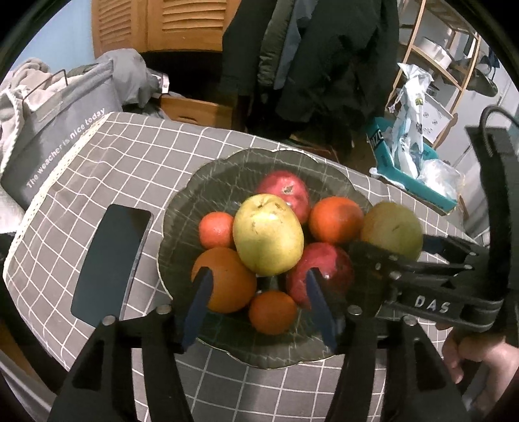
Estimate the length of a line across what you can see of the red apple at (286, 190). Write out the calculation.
True size ≈ 5.9 cm
Edge pixels: (265, 176), (310, 207)
Size in the image = √((310 - 265)² + (207 - 176)²) = 55 px
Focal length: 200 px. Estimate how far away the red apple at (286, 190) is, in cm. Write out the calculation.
Depth = focal length × true size / size in the image = 200 × 5.9 / 55 = 21.5 cm
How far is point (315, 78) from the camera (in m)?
0.357
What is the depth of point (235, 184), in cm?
26.6
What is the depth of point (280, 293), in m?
0.173
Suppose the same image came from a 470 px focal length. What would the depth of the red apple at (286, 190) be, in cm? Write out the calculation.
Depth = focal length × true size / size in the image = 470 × 5.9 / 55 = 50.4 cm
